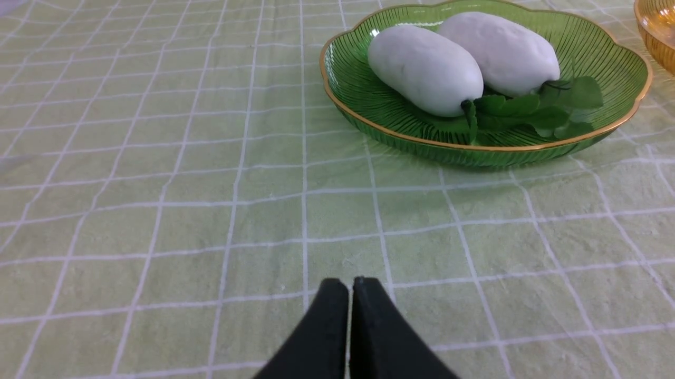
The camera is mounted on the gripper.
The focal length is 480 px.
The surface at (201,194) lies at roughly 33.4 cm from the camera.
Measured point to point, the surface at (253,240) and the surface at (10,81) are 35.8 cm apart.
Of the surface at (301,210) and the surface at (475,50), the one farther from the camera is the surface at (475,50).
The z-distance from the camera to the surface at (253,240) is 29.9 cm.
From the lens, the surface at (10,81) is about 47.7 cm away.
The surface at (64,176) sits 35.9 cm from the camera.
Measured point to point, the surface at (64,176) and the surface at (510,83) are 34.8 cm apart.
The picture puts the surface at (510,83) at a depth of 37.4 cm.
